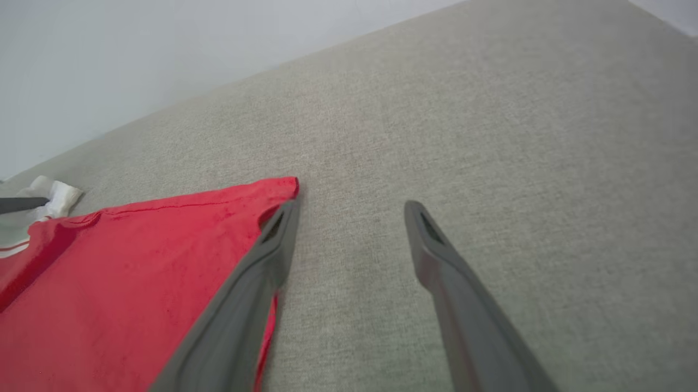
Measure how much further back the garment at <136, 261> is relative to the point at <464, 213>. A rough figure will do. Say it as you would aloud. five centimetres
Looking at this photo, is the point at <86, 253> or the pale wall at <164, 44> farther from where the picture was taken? the pale wall at <164, 44>
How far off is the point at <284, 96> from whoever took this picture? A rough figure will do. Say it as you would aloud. twenty-eight centimetres
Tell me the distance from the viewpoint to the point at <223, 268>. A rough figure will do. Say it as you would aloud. seventeen centimetres
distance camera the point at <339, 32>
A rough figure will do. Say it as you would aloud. forty-eight centimetres
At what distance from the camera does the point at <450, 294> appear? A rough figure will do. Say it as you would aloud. seven centimetres
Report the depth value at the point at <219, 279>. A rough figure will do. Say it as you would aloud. seventeen centimetres
